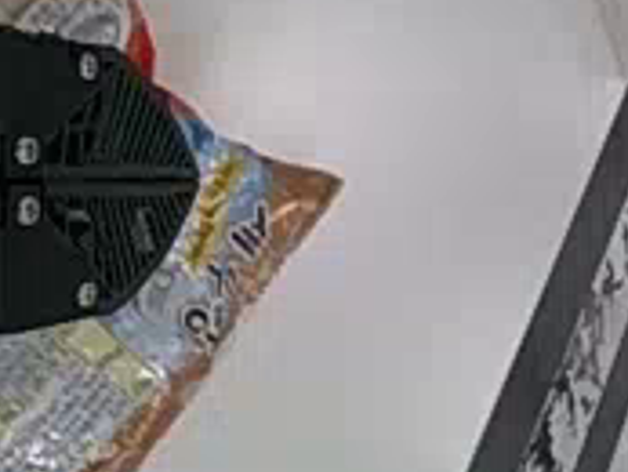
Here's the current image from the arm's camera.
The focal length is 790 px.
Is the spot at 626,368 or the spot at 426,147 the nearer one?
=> spot at 426,147
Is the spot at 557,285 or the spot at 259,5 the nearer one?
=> spot at 259,5
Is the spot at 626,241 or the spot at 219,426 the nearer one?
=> spot at 219,426
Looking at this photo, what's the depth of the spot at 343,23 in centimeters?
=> 39
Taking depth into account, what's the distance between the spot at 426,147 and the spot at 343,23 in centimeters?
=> 10
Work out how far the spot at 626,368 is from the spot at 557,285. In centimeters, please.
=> 79
